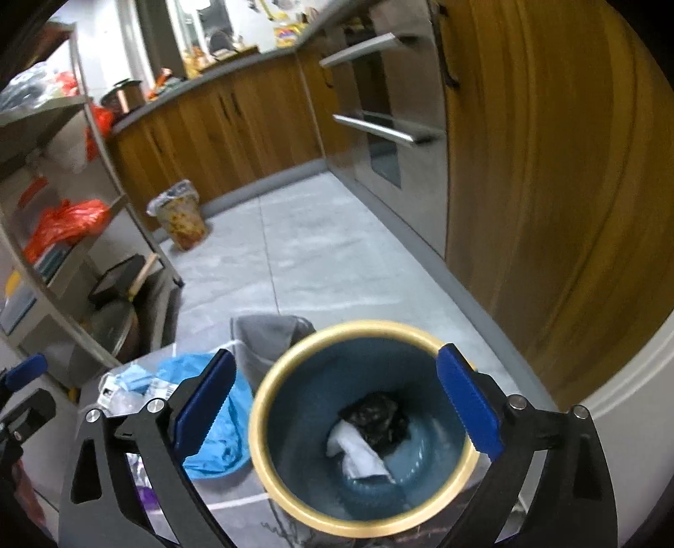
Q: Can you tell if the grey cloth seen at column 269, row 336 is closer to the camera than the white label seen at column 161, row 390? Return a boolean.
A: False
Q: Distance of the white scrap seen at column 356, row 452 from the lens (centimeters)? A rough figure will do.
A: 35 cm
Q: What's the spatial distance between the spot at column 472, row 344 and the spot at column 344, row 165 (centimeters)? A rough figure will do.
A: 91 cm
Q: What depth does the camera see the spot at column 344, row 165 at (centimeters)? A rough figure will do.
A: 109 cm
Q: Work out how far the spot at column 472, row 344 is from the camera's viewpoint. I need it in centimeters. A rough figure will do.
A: 54 cm
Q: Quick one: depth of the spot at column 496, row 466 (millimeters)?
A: 42 mm
